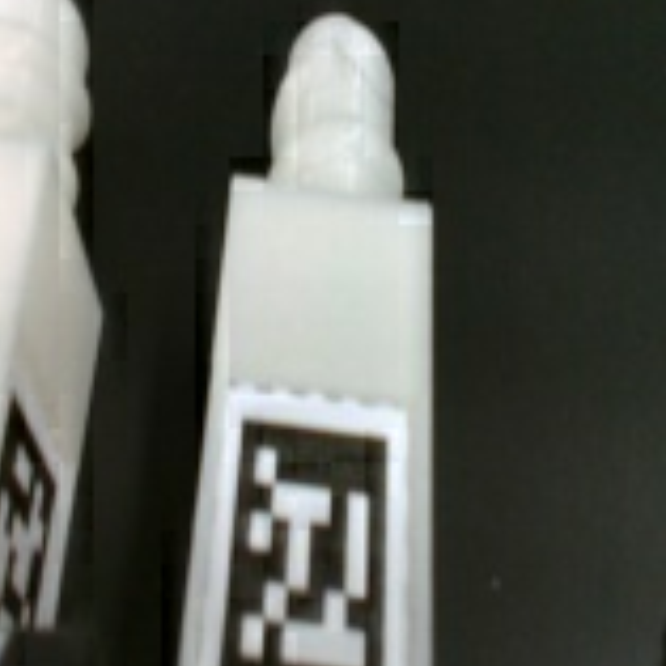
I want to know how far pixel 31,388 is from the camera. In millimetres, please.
97 millimetres.

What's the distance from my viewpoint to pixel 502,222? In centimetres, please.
13.5 centimetres.

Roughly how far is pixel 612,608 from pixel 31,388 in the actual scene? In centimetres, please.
9.5 centimetres.

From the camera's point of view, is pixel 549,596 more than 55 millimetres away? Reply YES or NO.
YES.

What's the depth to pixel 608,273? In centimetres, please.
13.3 centimetres.

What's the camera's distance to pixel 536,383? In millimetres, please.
125 millimetres.

